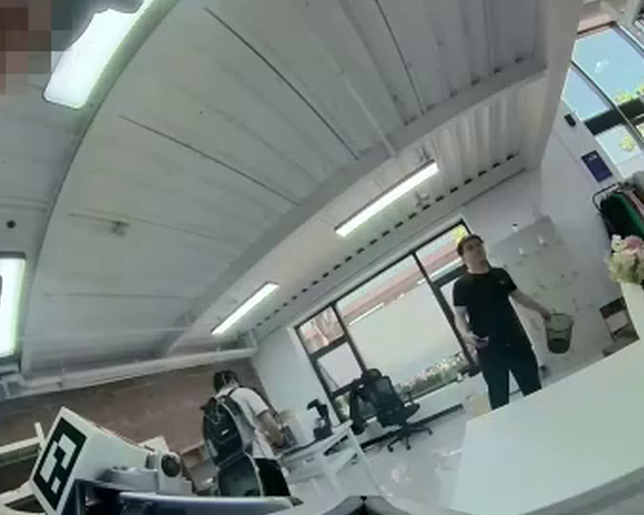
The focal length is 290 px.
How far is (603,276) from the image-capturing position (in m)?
2.826

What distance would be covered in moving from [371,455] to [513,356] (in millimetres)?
2701

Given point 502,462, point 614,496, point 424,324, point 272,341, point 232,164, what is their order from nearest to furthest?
point 614,496, point 502,462, point 232,164, point 424,324, point 272,341

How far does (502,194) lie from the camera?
3.826 m

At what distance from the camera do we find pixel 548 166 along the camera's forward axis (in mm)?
3554

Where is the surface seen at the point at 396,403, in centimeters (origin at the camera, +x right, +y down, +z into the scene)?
(98.5, 193.9, 343.9)

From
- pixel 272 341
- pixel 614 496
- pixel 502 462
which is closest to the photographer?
pixel 614 496

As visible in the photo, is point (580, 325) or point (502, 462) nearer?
point (502, 462)

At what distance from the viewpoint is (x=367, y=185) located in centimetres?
318.9

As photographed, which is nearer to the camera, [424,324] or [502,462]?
[502,462]

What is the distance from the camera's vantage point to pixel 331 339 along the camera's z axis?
4639 mm

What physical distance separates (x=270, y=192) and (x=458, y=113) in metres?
1.764

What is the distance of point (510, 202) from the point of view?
3745 mm

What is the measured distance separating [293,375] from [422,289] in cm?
256.4

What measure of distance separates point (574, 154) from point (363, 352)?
4.464m

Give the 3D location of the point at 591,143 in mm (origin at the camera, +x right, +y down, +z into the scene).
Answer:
(3705, -1993, 3264)

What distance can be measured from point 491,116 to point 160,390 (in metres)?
5.291

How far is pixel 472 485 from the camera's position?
1.304ft

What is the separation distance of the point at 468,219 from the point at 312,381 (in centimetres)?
349.6

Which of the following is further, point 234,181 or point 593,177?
point 593,177

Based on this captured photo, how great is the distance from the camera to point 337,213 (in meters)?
3.438

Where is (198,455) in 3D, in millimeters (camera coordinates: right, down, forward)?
(-1802, 2521, 3204)

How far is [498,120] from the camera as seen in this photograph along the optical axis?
2.914m
